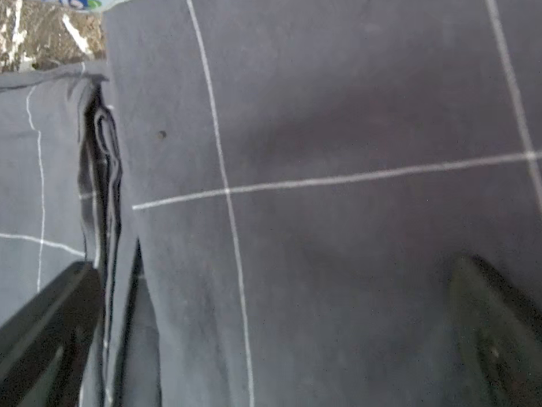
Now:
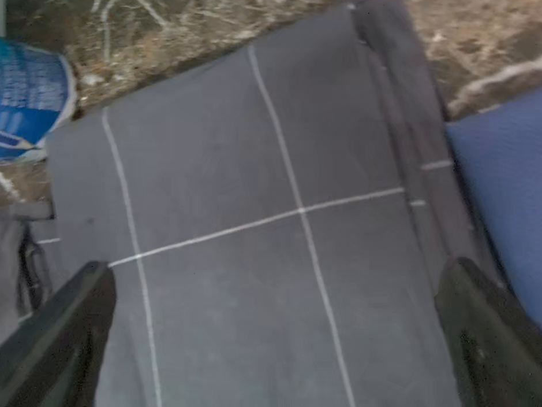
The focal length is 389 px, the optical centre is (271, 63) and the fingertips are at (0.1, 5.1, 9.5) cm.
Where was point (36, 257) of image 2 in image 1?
[105, 124]
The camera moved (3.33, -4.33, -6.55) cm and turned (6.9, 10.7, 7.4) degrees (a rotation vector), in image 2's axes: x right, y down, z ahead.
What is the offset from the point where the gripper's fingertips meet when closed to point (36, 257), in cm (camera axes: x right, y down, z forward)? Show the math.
Match in image 1: (105, 124)
Lens distortion: small, but non-square pixels can throw off triangulation
Depth by eye ≈ 20.6 cm
Right of the camera ≈ -12.5 cm
Down from the camera ≈ 9.6 cm
From the fingertips = (right, down, depth) − fingertips = (-12.5, 9.6, 20.6) − (0.1, 5.1, 9.5) = (-12.6, 4.5, 11.1) cm
Between the fingers? no
